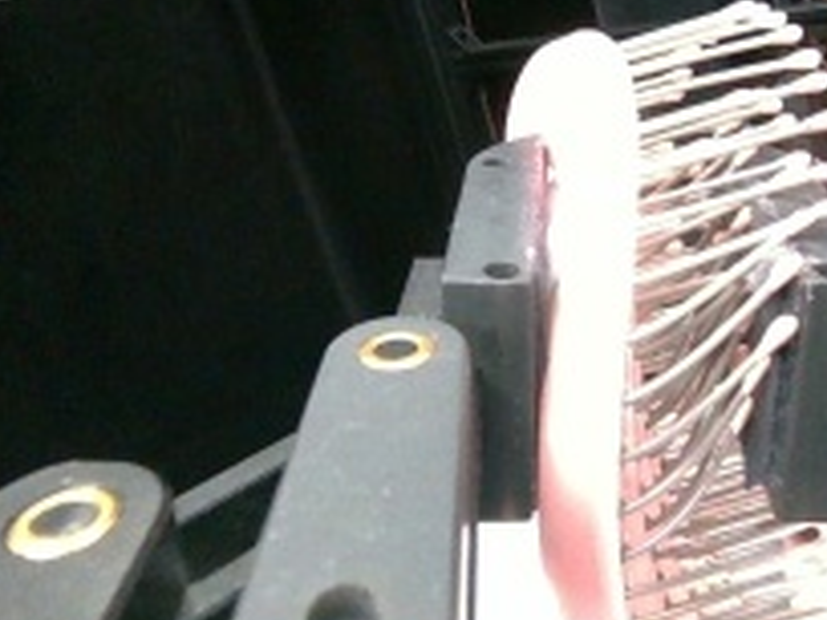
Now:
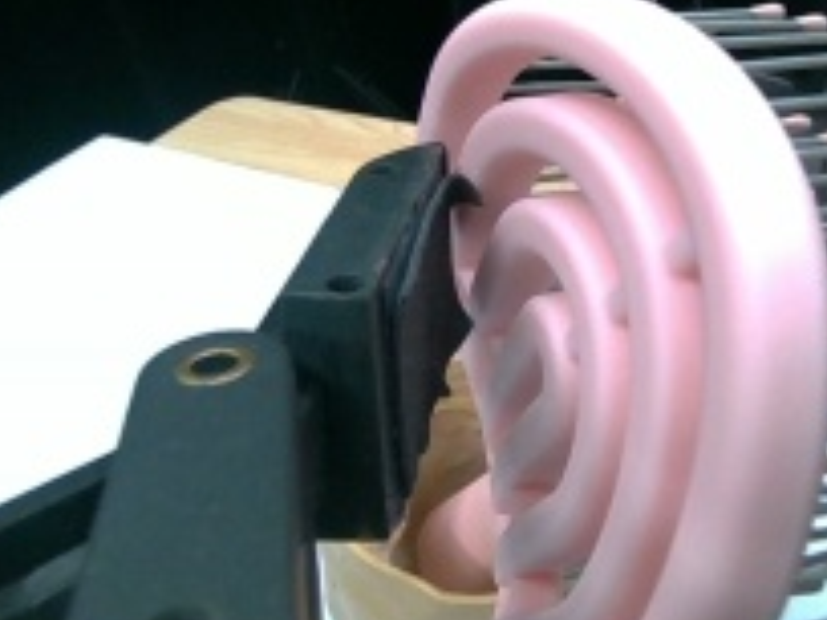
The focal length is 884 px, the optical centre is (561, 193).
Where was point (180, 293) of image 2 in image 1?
hidden
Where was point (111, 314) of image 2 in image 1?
hidden
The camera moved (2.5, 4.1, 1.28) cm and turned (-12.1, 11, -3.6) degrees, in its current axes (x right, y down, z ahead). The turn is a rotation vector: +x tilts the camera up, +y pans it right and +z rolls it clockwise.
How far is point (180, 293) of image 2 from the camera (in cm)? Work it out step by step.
Same point in image 1: hidden, so can't triangulate
Estimated depth ~ 39.9 cm
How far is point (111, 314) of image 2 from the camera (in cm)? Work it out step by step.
Same point in image 1: hidden, so can't triangulate
Estimated depth ~ 39.1 cm
